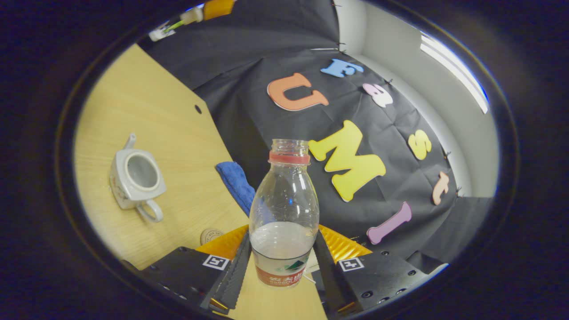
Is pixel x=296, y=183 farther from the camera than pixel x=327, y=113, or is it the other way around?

Pixel x=327, y=113

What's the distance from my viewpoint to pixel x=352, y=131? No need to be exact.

67 centimeters

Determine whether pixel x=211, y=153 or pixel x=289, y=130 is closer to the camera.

Pixel x=211, y=153

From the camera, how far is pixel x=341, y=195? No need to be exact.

60 centimeters

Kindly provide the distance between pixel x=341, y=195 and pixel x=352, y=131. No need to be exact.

38 centimeters

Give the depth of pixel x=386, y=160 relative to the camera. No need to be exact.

62 centimeters

